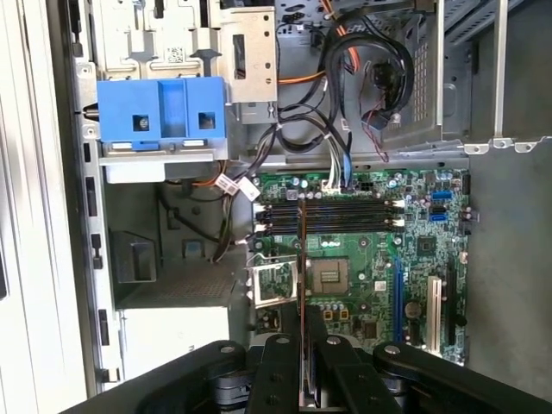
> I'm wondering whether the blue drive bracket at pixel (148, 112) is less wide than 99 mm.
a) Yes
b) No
a
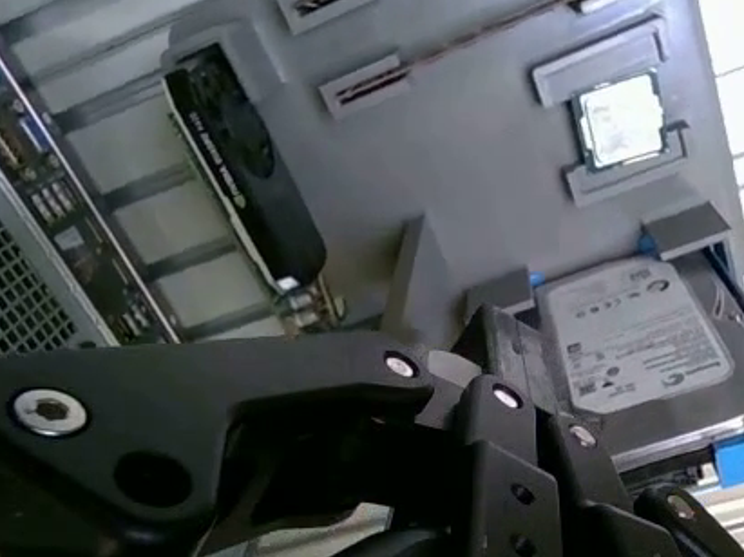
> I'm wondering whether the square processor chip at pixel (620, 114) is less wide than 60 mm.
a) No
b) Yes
b
